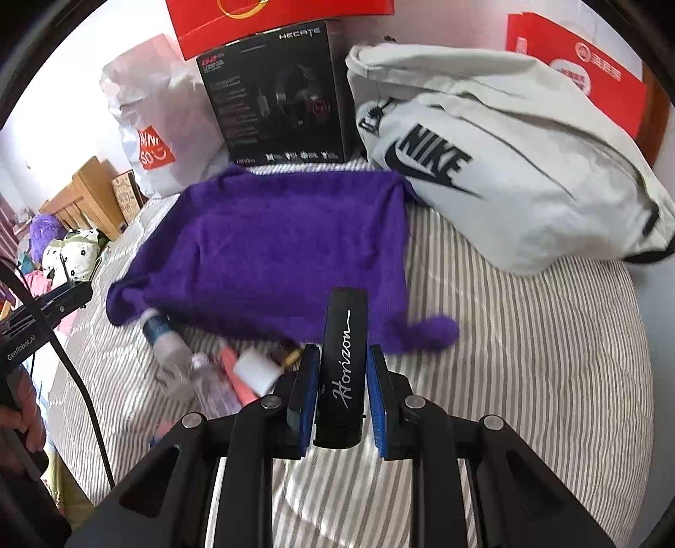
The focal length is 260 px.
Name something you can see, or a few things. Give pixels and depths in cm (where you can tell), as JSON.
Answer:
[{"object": "grey Nike bag", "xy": [506, 168], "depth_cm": 17.1}, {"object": "white roll", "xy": [255, 370], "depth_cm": 18.5}, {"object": "clear bottle", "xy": [168, 345]}, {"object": "purple cloth", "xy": [278, 249], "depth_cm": 28.4}]

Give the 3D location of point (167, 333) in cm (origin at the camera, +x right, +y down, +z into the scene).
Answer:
(-17.1, 4.6, 20.9)

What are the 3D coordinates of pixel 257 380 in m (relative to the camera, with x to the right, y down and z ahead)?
(-0.065, 0.072, 0.182)

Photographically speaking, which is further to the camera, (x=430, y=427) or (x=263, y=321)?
(x=263, y=321)

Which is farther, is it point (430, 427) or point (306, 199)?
point (306, 199)

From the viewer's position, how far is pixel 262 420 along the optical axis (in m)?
0.065

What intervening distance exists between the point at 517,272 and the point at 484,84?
0.665 ft

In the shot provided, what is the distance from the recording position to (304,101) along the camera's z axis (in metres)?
0.297

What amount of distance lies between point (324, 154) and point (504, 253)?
11.84 inches

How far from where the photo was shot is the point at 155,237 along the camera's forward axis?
296 mm

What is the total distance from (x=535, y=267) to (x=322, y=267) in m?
0.223

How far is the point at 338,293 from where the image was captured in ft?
0.428

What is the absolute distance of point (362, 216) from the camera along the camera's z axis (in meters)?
0.292

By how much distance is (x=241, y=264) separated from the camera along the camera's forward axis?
0.912ft

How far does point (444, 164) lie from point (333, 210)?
143 millimetres

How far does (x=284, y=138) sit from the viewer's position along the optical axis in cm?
35.8

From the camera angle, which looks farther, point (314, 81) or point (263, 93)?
point (263, 93)

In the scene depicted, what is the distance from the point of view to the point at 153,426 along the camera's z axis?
183mm
